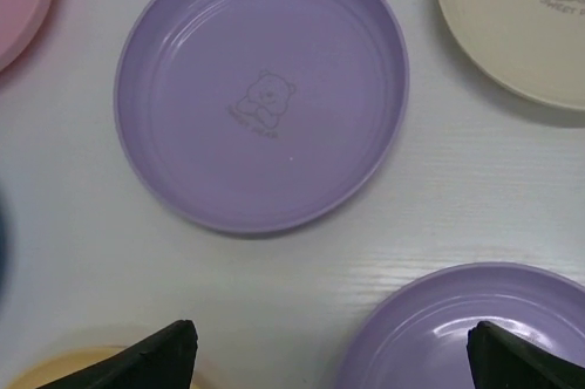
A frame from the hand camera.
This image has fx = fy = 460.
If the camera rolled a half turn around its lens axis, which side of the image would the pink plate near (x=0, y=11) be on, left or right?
right
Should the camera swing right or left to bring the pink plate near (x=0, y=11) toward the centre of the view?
left
